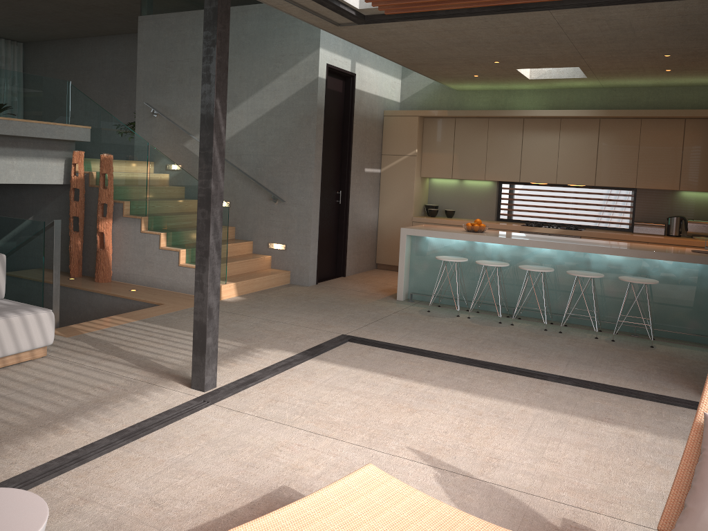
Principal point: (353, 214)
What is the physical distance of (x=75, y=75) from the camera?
14.1 m

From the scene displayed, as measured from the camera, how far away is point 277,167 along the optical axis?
833cm

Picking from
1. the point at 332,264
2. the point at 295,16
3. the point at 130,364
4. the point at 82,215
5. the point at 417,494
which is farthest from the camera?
the point at 332,264

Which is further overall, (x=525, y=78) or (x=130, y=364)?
(x=525, y=78)

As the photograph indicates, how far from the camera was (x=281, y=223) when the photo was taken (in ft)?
27.4

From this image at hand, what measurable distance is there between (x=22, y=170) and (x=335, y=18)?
451 cm

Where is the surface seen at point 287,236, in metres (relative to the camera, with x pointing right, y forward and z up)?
(-0.90, 8.29, -0.30)

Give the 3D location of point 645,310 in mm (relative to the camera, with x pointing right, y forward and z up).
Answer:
(3063, 6423, -1015)

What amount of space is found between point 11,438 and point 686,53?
6.75m

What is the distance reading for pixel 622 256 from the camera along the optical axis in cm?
651

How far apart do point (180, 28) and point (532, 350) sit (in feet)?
22.2

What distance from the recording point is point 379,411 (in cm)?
404

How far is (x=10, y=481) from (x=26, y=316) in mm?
1869

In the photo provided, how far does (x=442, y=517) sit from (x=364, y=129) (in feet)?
24.1

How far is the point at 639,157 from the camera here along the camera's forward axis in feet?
27.2

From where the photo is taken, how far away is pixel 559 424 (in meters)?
3.97

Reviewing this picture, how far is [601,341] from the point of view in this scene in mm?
6044

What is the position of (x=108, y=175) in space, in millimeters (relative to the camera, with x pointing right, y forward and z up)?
(-3074, 7641, 487)

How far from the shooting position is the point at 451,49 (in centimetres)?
672

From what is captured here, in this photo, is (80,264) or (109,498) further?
(80,264)

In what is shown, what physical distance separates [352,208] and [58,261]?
445 cm

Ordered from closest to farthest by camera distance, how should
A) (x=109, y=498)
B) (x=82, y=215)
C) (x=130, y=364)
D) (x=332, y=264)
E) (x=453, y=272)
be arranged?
(x=109, y=498), (x=130, y=364), (x=453, y=272), (x=82, y=215), (x=332, y=264)

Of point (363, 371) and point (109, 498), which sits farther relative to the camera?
point (363, 371)
